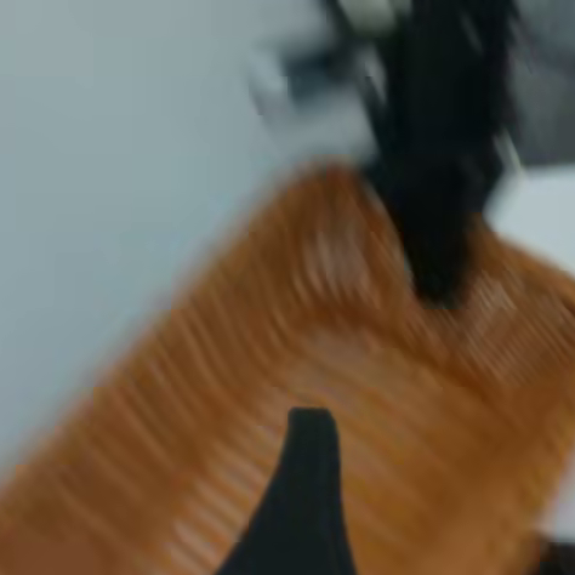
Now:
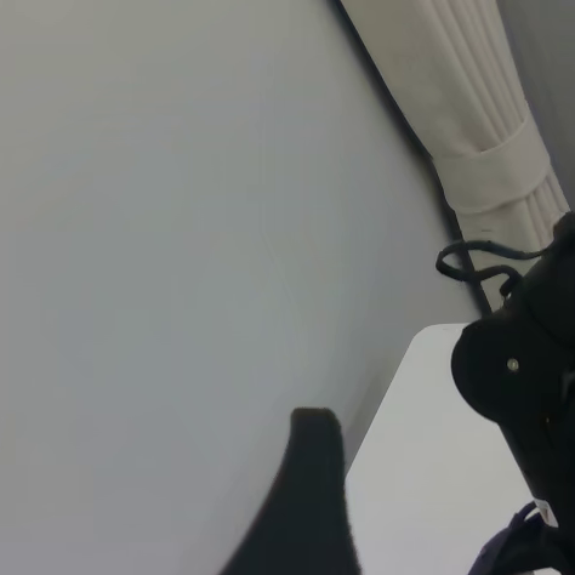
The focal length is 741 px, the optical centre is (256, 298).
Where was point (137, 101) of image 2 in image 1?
out of view
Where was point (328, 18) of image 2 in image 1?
out of view
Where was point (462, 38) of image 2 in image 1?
out of view
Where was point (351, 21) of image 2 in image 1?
out of view
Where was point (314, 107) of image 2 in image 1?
out of view
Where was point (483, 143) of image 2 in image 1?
out of view
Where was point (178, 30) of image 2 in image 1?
out of view
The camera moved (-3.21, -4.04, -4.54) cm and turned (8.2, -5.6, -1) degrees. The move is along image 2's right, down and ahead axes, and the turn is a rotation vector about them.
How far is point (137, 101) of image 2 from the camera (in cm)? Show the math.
In image 1: out of view, so can't triangulate
Depth ≈ 72.1 cm
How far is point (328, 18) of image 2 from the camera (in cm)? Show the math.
In image 1: out of view, so can't triangulate
Depth ≈ 99.7 cm
